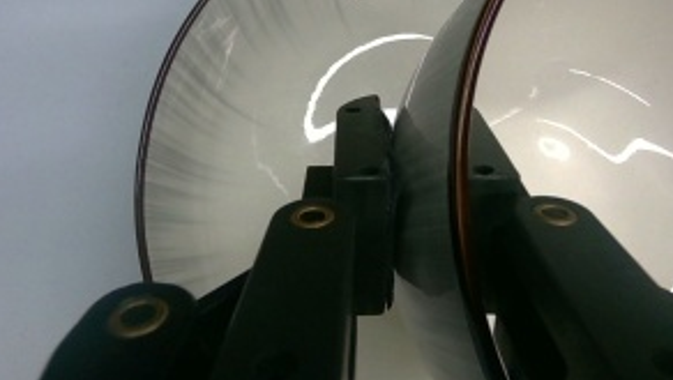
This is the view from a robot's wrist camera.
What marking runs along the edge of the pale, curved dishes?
A dark brown band runs along the rim.
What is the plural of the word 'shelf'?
The plural of 'shelf' is 'shelves'.
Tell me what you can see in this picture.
Black gripper parts with brass-coloured rings are in front of two shiny, pale, dark-rimmed round dishes, with a plain bluish-grey surface to the left.
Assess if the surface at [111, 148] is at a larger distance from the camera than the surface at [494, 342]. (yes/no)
yes
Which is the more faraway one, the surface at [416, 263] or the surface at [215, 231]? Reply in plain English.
Farther: the surface at [215, 231]
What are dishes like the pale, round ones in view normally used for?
They are normally used for holding or serving food.
